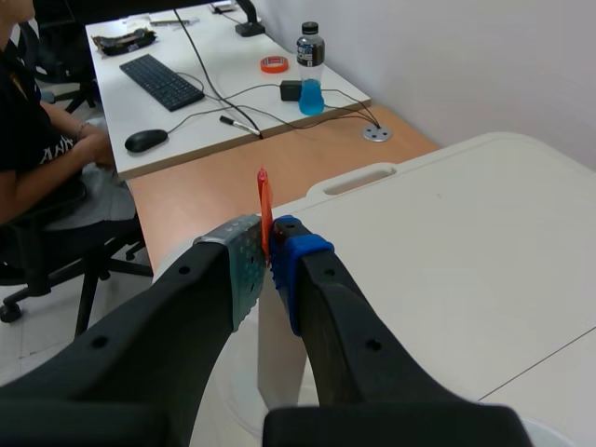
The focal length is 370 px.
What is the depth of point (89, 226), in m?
1.037
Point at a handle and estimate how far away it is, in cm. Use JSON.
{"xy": [346, 182], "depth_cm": 46.9}
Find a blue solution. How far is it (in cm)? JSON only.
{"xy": [311, 102], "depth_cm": 94.8}
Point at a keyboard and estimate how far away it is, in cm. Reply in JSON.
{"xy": [174, 93], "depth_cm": 102.6}
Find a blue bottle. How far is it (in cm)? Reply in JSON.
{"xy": [311, 44], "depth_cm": 83.3}
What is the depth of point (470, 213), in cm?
41.6
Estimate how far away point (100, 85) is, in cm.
112.5
